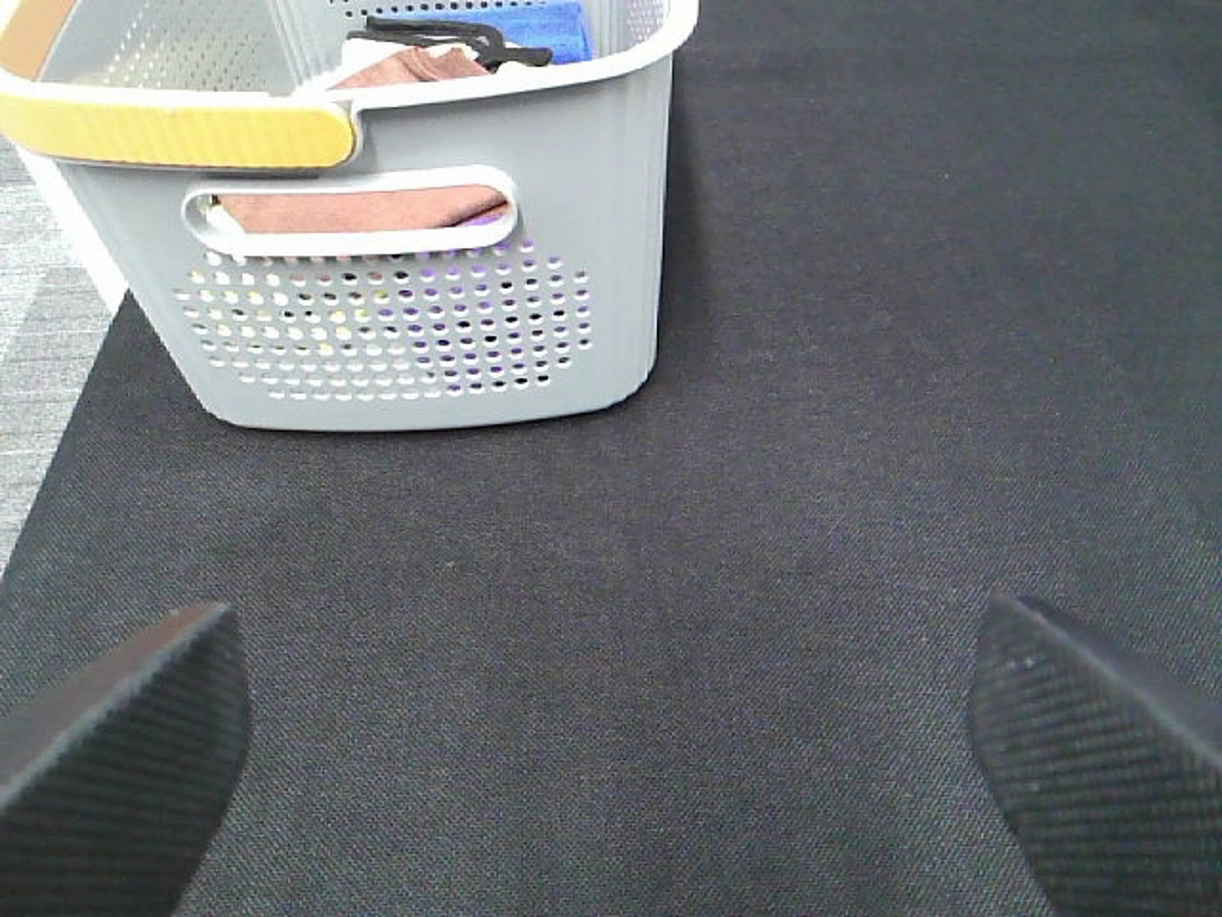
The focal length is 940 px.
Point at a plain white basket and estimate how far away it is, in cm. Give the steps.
Location: (524, 316)
Edge pixels: (160, 337), (664, 182)
Apparent size = √((664 − 160)² + (337 − 182)²) = 527 px
Actual size ≈ 21.4 cm
Distance = focal length × actual size / apparent size = 940 × 21.4 / 527 = 38.2 cm
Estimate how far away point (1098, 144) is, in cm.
56.4
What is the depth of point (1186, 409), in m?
0.437
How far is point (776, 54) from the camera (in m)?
0.644
